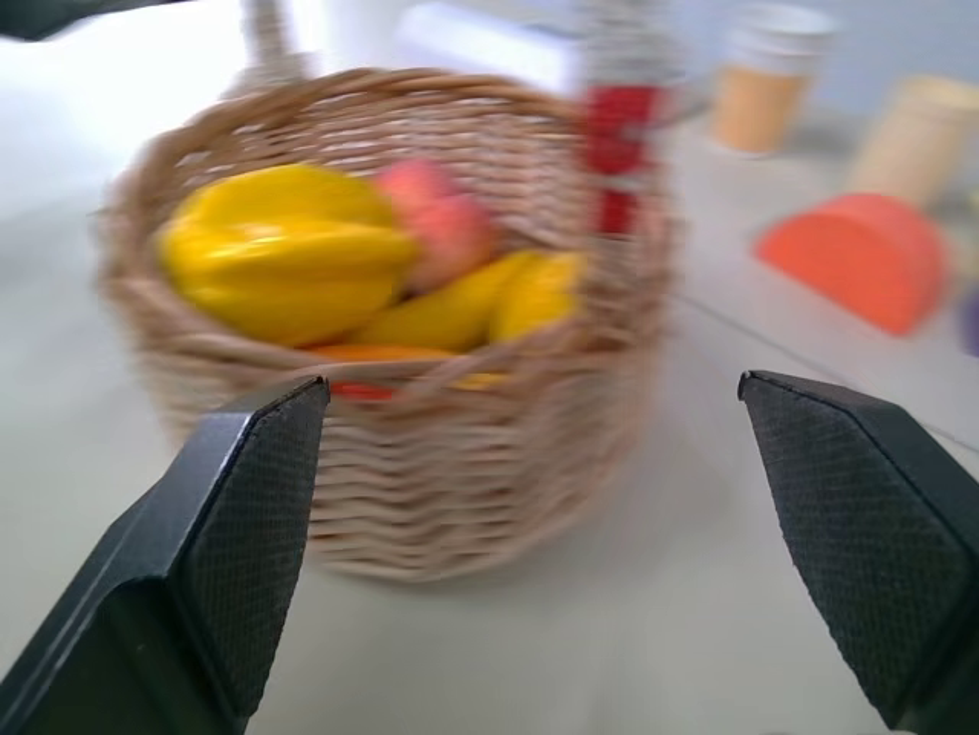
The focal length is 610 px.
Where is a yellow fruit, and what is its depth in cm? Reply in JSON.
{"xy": [294, 251], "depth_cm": 19.2}
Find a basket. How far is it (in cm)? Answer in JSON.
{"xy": [444, 478], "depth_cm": 15.8}
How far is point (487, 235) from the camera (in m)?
0.284
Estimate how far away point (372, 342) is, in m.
0.234
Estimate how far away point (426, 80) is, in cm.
27.5
